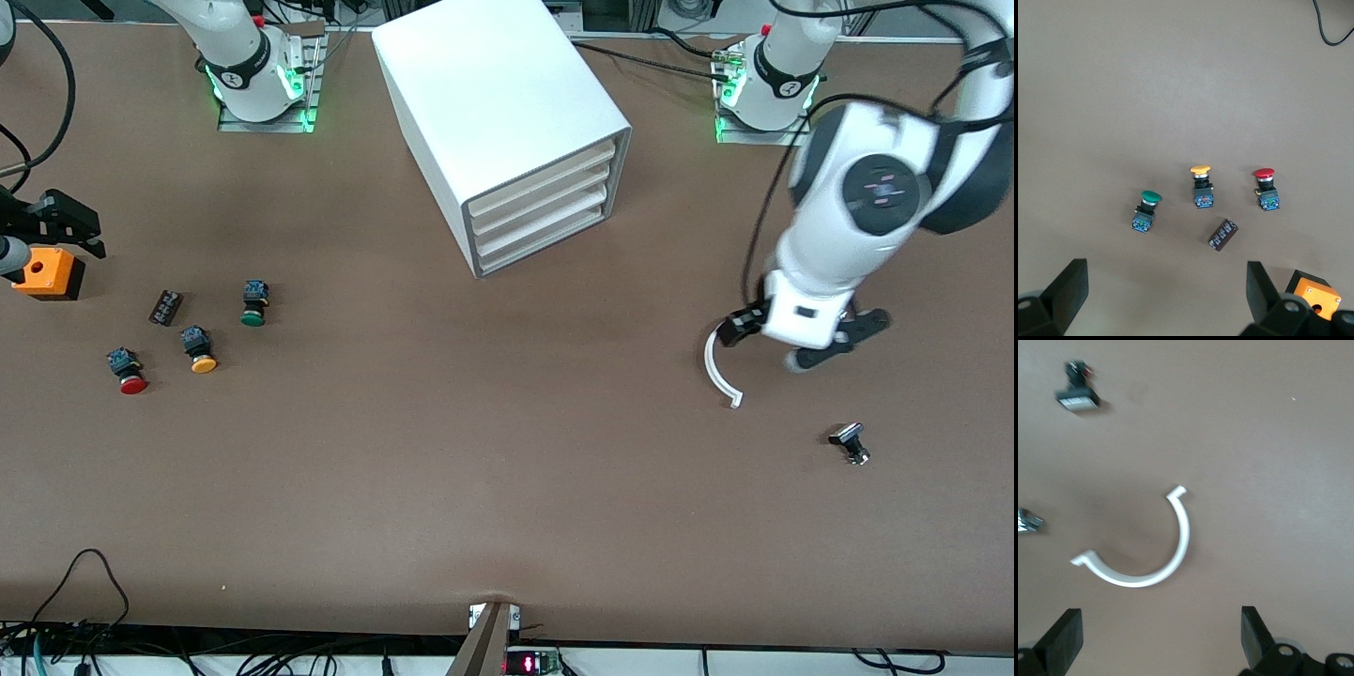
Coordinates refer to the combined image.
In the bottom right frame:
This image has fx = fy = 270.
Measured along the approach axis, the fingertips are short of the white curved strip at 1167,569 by 22.1 cm.
